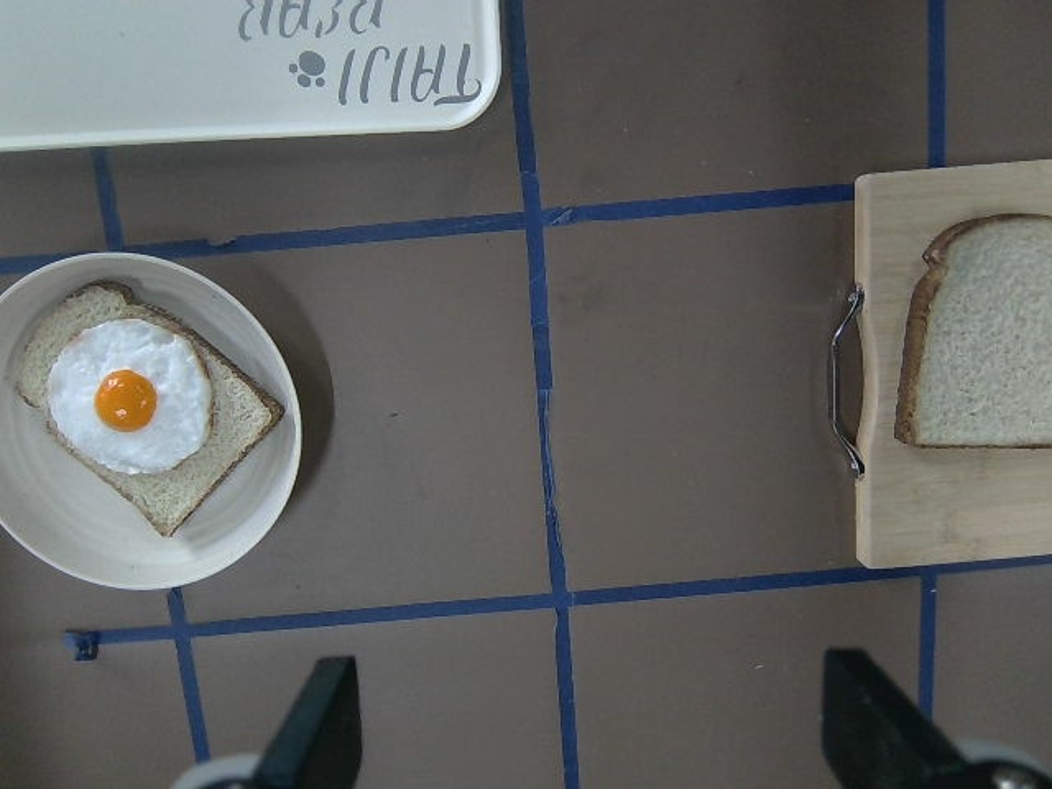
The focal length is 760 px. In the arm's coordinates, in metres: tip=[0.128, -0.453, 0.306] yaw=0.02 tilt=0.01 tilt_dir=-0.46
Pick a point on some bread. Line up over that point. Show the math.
Bread: pixel (247, 411)
Spot straight below the gripper: (543, 429)
Offset right in the picture ~ -0.174 m
Offset up in the picture ~ 0.018 m
Picture right, in the arm's axes = (cos(yaw), sin(yaw)) = (cos(0.02), sin(0.02)) = (1.000, 0.020)
Picture up, in the arm's axes = (-sin(yaw), cos(yaw)) = (-0.020, 1.000)
Move = offset right * picture right + offset up * picture up = -0.174 * (1.000, 0.020) + 0.018 * (-0.020, 1.000) = (-0.174, 0.015) m
New position = tip + move = (0.128, -0.453) + (-0.174, 0.015) = (-0.046, -0.438) m
Distance to move = sqrt((-0.174)**2 + 0.015**2) = 0.175 m
Lined up before moving (within 0.02 m)? 0.175 >= 0.02, so no
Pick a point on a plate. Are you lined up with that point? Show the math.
Plate: pixel (59, 510)
Spot straight below the gripper: (543, 429)
Offset right in the picture ~ -0.298 m
Offset up in the picture ~ -0.040 m
Picture right, in the arm's axes = (cos(yaw), sin(yaw)) = (cos(0.02), sin(0.02)) = (1.000, 0.020)
Picture up, in the arm's axes = (-sin(yaw), cos(yaw)) = (-0.020, 1.000)
Move = offset right * picture right + offset up * picture up = -0.298 * (1.000, 0.020) + (-0.040) * (-0.020, 1.000) = (-0.297, -0.046) m
New position = tip + move = (0.128, -0.453) + (-0.297, -0.046) = (-0.169, -0.499) m
Distance to move = sqrt((-0.297)**2 + (-0.046)**2) = 0.301 m
Lined up (within 0.02 m)? 0.301 >= 0.02, so no
